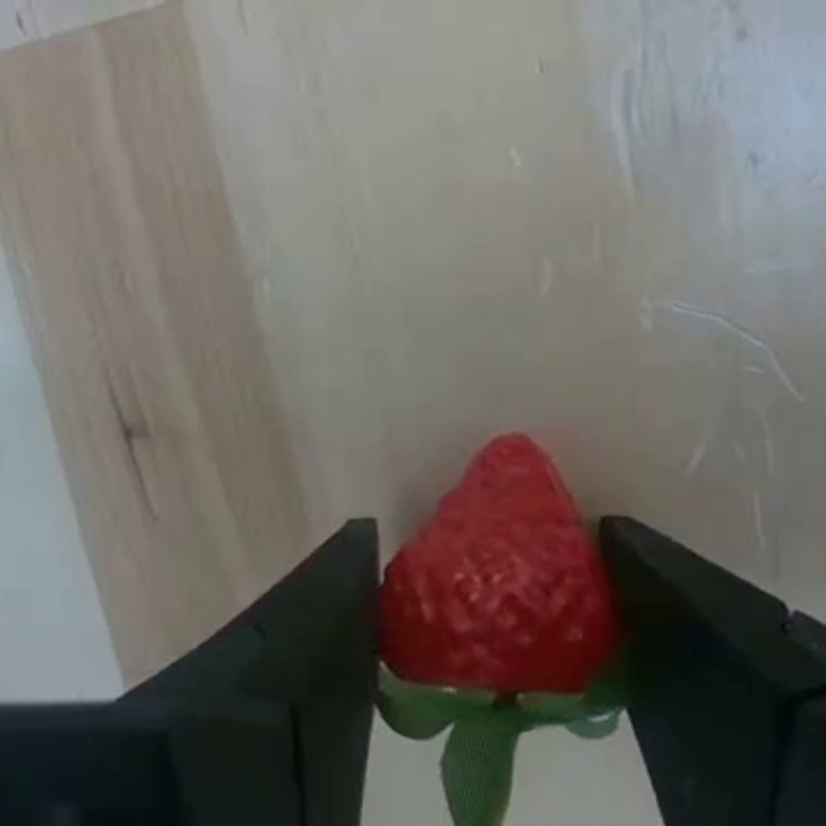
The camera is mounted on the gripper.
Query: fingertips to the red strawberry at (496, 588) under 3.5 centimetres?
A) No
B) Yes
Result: B)
